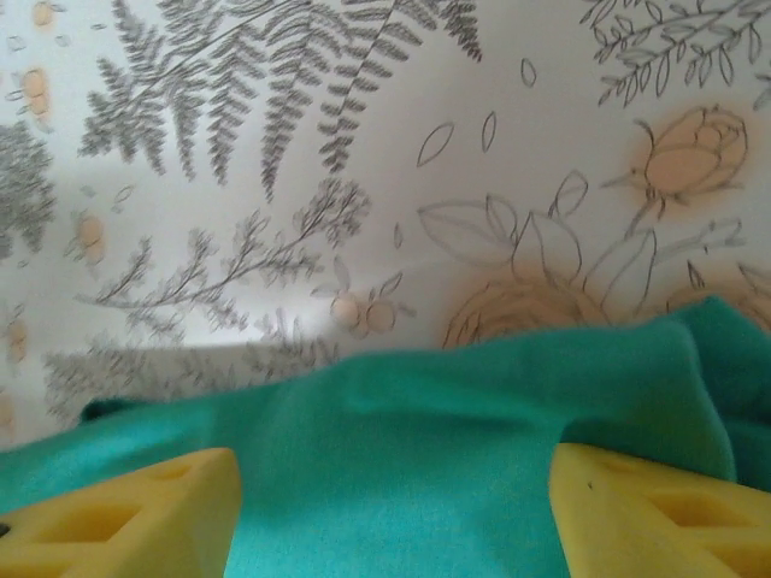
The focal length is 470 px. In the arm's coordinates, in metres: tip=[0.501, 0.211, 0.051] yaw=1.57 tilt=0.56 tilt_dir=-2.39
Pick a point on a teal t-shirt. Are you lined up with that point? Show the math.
Teal t-shirt: pixel (389, 464)
Spot straight below the gripper: (419, 443)
Offset right in the picture ≈ -0.007 m
Offset up in the picture ≈ -0.005 m
Picture right, in the arm's axes = (cos(yaw), sin(yaw)) = (cos(1.57), sin(1.57)) = (0.001, 1.000)
Picture up, in the arm's axes = (-sin(yaw), cos(yaw)) = (-1.000, 0.001)
Move = offset right × picture right + offset up × picture up = -0.007 × (0.001, 1.000) + (-0.005) × (-1.000, 0.001) = (0.005, -0.007) m
Target = tip + move = (0.501, 0.211) + (0.005, -0.007) = (0.506, 0.204) m
Distance to move = √(0.005² + (-0.007)²) = 0.009 m
Lined up (within 0.02 m)? 0.009 < 0.02, so yes
